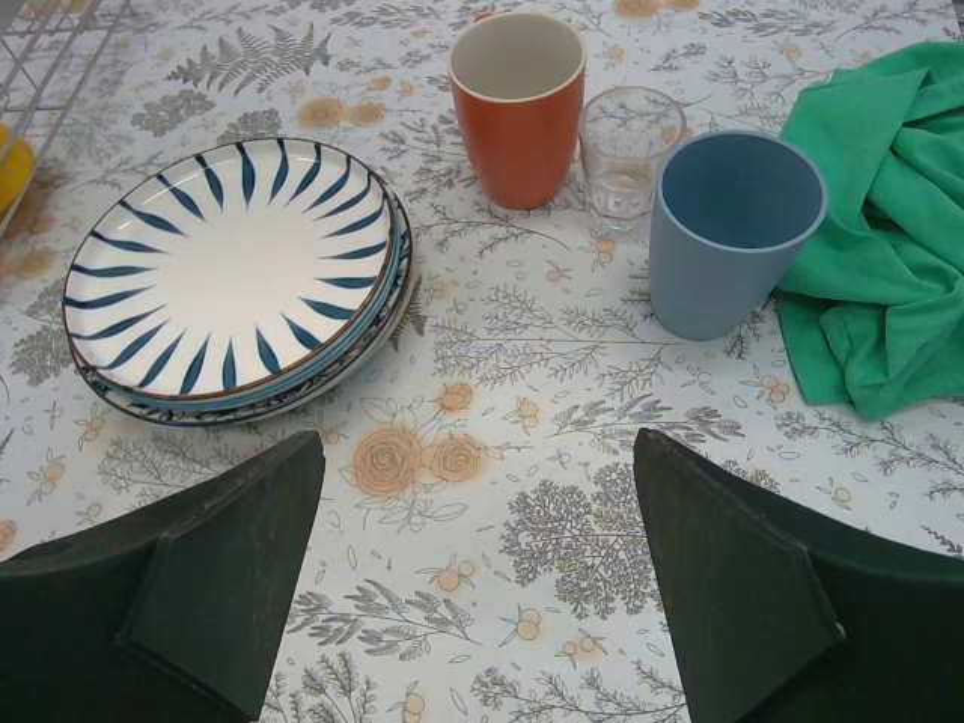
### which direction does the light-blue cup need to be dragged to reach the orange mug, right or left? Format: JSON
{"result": "left"}

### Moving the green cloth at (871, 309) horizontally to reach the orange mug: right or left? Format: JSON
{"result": "left"}

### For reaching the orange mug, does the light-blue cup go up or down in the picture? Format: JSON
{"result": "up"}

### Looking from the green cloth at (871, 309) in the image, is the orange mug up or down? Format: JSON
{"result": "up"}

